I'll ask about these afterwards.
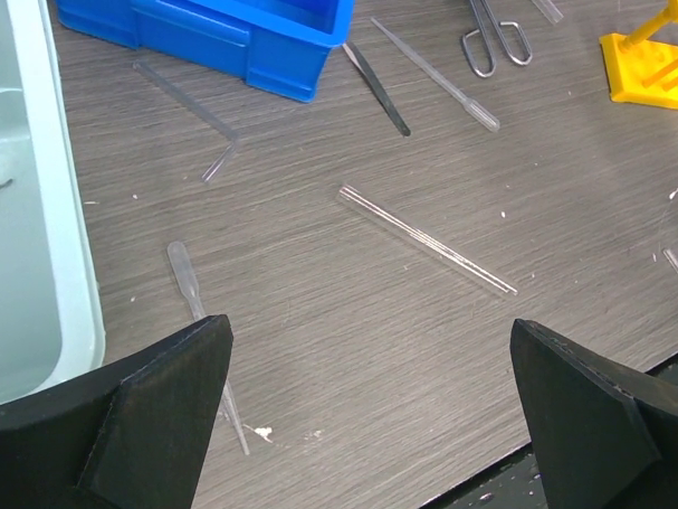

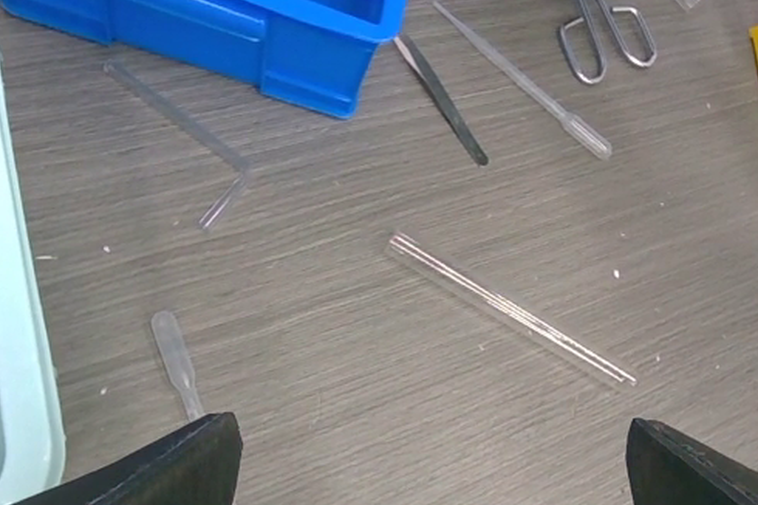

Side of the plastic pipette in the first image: right.
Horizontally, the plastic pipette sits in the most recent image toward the right.
